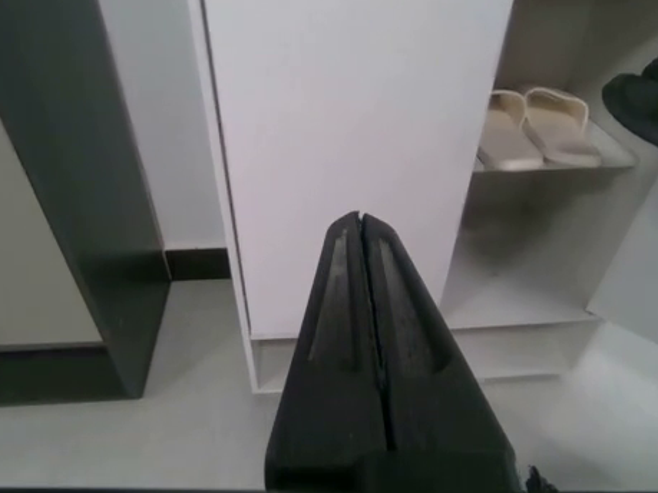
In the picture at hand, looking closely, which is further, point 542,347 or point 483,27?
point 542,347

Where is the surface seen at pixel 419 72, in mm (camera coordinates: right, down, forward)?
(78, -152, 420)

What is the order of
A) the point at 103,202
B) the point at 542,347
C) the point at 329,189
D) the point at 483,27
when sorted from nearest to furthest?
1. the point at 483,27
2. the point at 329,189
3. the point at 103,202
4. the point at 542,347

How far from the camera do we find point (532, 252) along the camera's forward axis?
2.532 feet

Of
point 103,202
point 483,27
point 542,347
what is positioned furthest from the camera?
point 542,347

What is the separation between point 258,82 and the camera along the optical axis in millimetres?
414

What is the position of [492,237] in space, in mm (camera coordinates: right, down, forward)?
(269, -15, 797)

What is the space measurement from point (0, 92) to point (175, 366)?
48.8 cm

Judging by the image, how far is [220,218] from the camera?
0.834 metres

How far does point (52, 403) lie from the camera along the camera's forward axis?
2.330ft

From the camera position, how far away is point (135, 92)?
68.7 centimetres

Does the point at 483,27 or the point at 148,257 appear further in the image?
the point at 148,257

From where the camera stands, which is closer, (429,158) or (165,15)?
(429,158)

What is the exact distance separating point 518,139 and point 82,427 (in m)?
0.719

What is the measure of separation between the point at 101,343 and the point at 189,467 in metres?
0.211

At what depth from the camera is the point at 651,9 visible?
0.559m

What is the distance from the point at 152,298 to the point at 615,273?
68.7cm

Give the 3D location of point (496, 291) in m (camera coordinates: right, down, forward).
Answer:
(0.249, 0.068, 0.715)

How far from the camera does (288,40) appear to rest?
39.4 centimetres

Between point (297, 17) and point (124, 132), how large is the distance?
408 millimetres

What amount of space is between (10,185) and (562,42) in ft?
2.412

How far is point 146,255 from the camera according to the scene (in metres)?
0.774

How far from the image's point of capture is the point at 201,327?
822mm
